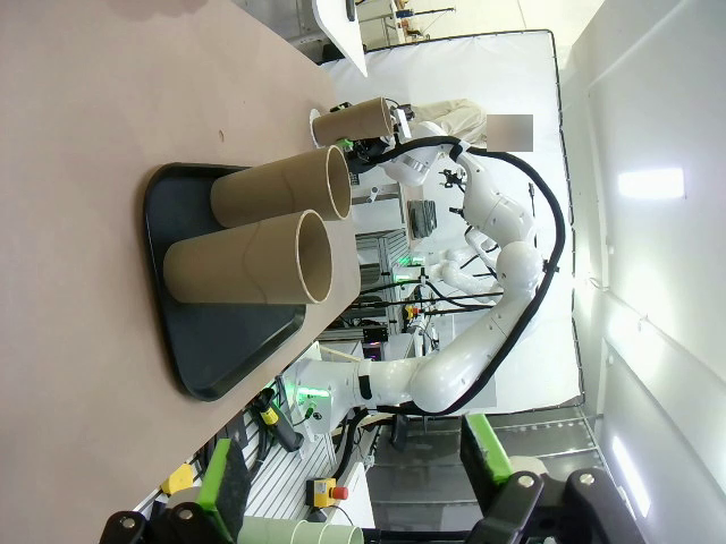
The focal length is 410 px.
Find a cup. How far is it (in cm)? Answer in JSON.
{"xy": [270, 261], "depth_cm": 33.8}
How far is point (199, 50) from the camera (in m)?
0.446
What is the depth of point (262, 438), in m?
0.798
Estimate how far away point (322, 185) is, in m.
0.421
